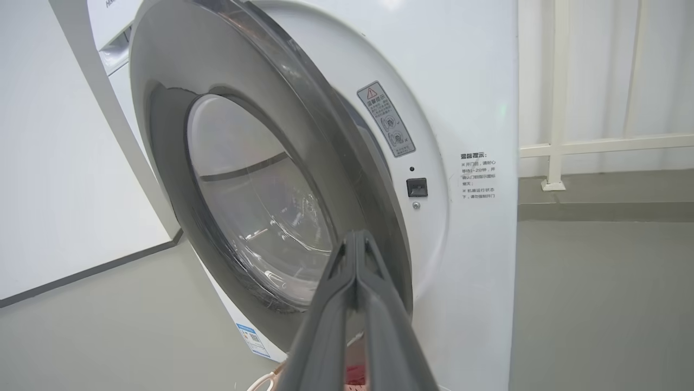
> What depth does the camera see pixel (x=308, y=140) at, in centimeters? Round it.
17 centimeters.
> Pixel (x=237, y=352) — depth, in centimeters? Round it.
78 centimeters.
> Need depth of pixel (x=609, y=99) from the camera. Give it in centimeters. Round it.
90 centimeters.
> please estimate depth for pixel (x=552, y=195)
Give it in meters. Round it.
1.01 meters.
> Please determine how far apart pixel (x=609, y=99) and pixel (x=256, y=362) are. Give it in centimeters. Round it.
146 centimeters.
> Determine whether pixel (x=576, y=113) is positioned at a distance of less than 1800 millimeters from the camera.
Yep.
